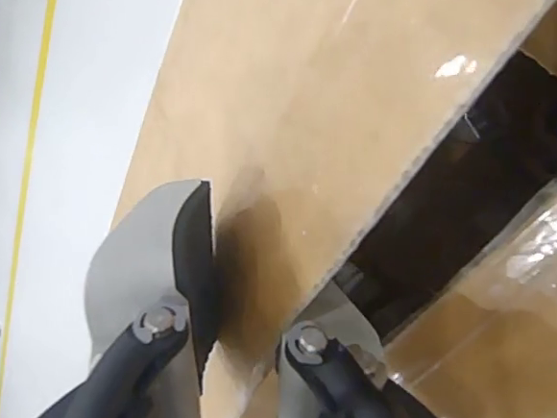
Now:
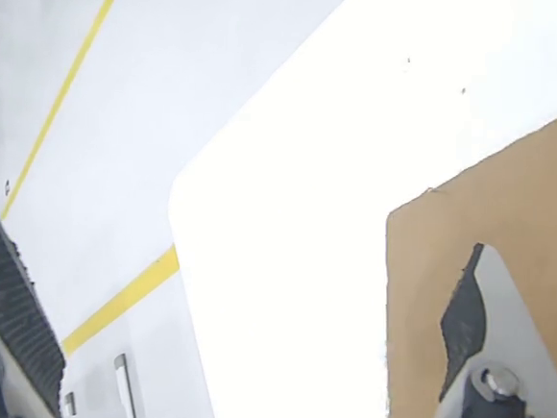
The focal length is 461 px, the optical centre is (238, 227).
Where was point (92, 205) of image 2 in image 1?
[79, 315]
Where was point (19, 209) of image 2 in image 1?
[15, 345]
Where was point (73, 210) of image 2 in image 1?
[64, 327]
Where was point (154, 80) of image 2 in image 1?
[94, 180]
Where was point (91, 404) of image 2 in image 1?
out of view
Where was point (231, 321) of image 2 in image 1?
hidden
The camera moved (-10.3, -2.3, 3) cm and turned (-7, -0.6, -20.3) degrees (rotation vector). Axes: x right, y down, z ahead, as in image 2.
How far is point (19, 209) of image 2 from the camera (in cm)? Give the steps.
Same point in image 1: (15, 345)
Lens distortion: small
Without the rotation = (15, 345) rotated by (7, 0.6, 20.3) degrees = (7, 206)
Shift in x = 7 − 19 = -12 px
Pixels from centre = 7 − 238 = -231 px
Depth = (focal length × move right − pixels from centre × move ahead) / shift = (461 × (-10.3) − (-231) × 3) / (-12) = (-4748.3 − (-693)) / (-12) = -4055.3 / (-12) = 337.9 cm
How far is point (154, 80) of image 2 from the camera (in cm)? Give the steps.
Same point in image 1: (94, 180)
Lens distortion: small
Without the rotation = (94, 180) rotated by (7, 0.6, 20.3) degrees = (131, 76)
Shift in x = 131 − 154 = -23 px
Pixels from centre = 131 − 238 = -107 px
Depth = (focal length × move right − pixels from centre × move ahead) / shift = (461 × (-10.3) − (-107) × 3) / (-23) = (-4748.3 − (-321)) / (-23) = -4427.3 / (-23) = 192.5 cm
